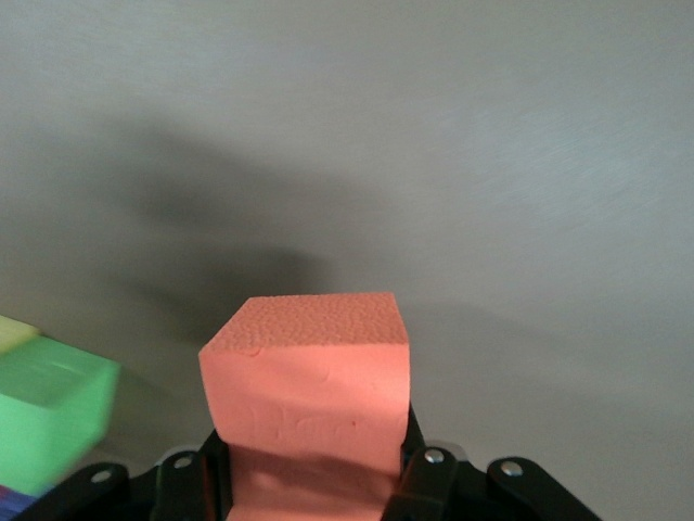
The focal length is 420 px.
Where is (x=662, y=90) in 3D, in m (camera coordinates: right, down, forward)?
(0.166, -0.091, 0.221)

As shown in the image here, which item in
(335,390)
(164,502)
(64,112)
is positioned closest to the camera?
(164,502)

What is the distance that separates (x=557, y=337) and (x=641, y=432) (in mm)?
83

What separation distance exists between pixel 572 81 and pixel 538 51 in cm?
2.4

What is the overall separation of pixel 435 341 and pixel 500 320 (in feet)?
0.134

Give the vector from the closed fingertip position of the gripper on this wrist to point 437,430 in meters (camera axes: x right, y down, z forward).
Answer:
(0.068, 0.049, 0.107)

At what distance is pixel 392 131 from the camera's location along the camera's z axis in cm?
23.7

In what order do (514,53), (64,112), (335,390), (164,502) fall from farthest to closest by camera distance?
1. (64,112)
2. (514,53)
3. (335,390)
4. (164,502)

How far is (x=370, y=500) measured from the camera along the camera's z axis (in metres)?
0.129

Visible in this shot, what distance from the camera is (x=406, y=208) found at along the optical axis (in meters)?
0.245

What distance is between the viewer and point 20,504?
0.295 meters

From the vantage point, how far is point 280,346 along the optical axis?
11.7 cm

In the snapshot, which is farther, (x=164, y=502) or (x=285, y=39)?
(x=285, y=39)

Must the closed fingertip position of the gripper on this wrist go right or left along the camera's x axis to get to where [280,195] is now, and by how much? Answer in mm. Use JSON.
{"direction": "left", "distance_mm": 30}

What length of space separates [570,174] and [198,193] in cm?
21.6

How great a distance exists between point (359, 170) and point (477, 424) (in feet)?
0.579

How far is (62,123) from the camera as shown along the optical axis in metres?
0.253

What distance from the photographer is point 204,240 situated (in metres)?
0.259

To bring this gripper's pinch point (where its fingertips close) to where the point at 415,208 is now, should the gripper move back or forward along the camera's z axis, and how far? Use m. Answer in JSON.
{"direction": "forward", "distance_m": 0.080}

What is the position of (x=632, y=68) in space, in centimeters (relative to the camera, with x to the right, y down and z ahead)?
(15.0, -10.2, 22.0)

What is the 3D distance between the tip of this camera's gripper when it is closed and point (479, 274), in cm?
13.3

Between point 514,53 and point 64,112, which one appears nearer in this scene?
point 514,53

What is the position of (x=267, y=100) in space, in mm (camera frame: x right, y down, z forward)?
(-47, -93, 239)

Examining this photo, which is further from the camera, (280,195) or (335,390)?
(280,195)

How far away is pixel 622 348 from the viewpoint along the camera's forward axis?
250mm

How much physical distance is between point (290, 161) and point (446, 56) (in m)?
0.103

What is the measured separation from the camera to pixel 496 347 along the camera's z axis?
0.257 metres
